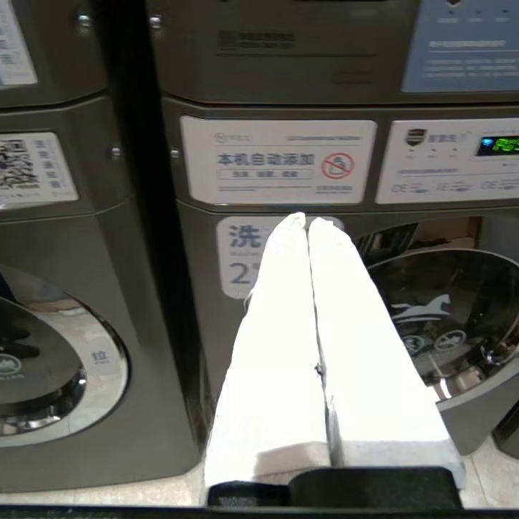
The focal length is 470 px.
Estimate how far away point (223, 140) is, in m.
0.471
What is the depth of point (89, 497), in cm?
111.6
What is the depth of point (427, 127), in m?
0.467
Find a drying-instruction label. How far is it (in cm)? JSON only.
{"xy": [258, 161], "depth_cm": 49.1}
